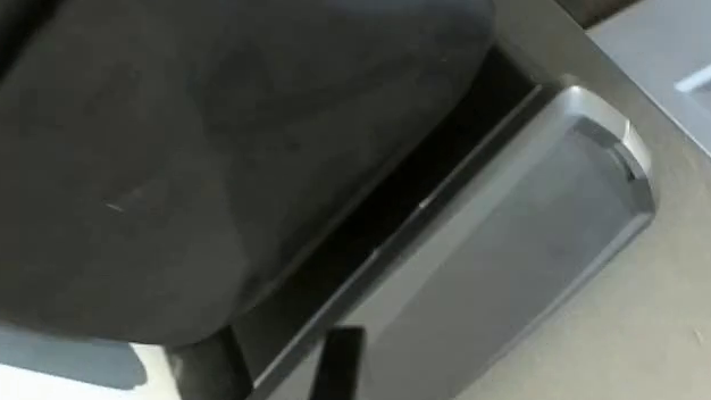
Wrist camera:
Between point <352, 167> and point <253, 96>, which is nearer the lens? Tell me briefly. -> Point <253, 96>, it seems.
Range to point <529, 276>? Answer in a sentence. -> I'd estimate 784 millimeters.
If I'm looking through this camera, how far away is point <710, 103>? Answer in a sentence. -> Point <710, 103> sits about 1225 millimeters away.
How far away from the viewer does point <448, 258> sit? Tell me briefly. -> 714 millimeters or so.
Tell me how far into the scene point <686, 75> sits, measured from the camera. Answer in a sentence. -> The camera is 1260 millimeters from point <686, 75>.
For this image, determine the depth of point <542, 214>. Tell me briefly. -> 736 millimeters, roughly.
